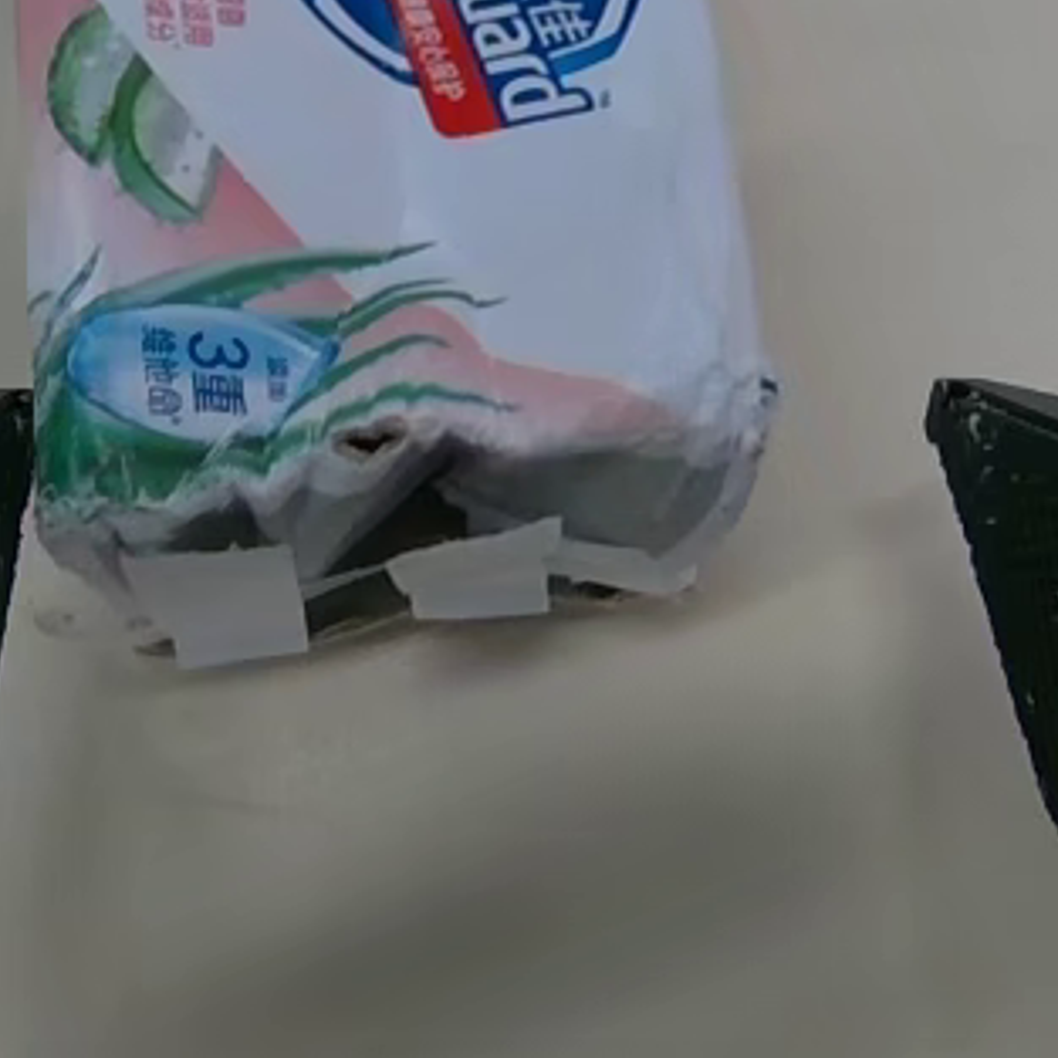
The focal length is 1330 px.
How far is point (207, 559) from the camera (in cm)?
9.0
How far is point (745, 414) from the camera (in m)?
0.086
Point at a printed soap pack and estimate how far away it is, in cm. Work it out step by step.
Pixel: (383, 234)
Edges: (28, 98), (717, 70)
Apparent size = sqrt((717 - 28)**2 + (98 - 70)**2) = 690 px
Actual size ~ 5.2 cm
Distance = focal length * actual size / apparent size = 1330 * 5.2 / 690 = 10.0 cm
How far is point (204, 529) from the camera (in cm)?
8.5
